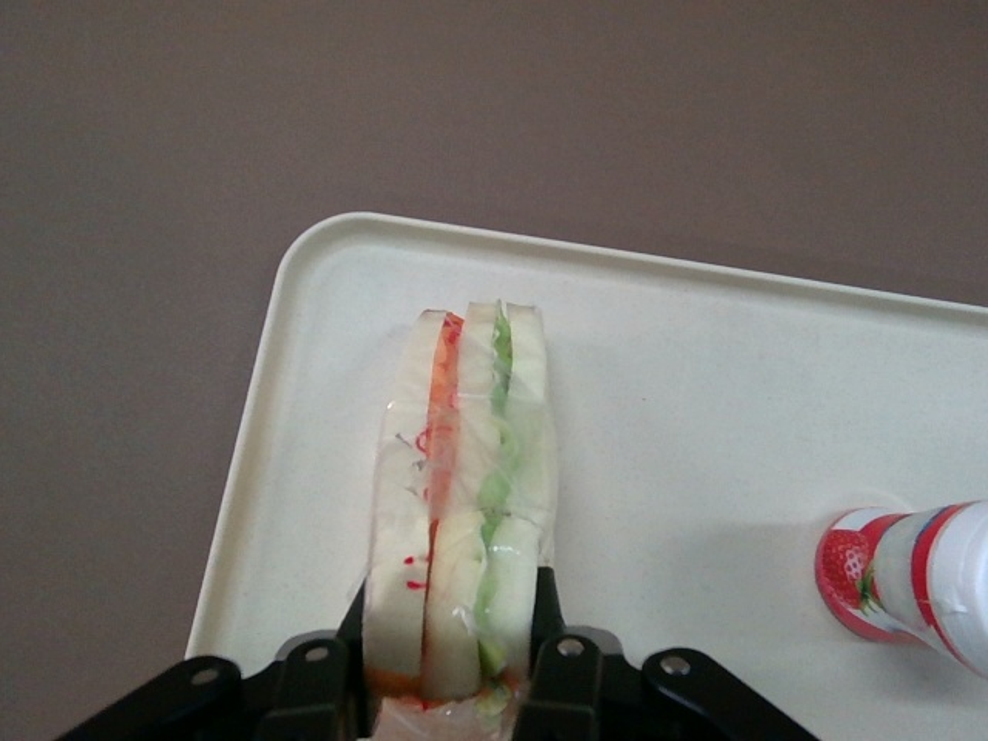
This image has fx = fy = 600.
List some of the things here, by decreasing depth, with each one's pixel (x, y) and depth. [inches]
white tray: [712, 422]; 9.7 in
strawberry yogurt bottle: [886, 575]; 7.7 in

